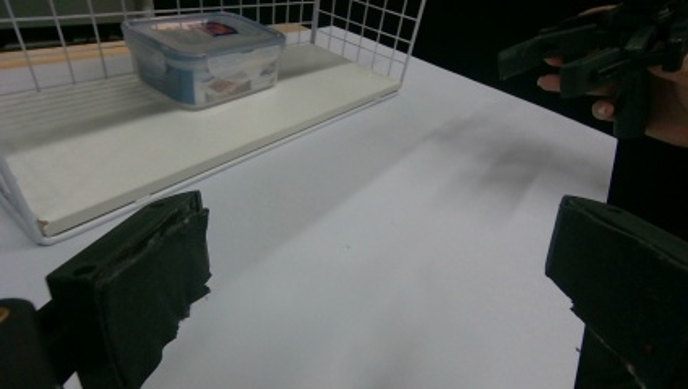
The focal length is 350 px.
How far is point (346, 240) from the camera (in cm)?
23.4
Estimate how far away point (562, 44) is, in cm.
31.7
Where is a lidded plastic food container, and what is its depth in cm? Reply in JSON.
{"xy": [203, 54], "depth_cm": 27.3}
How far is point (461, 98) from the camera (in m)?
0.485
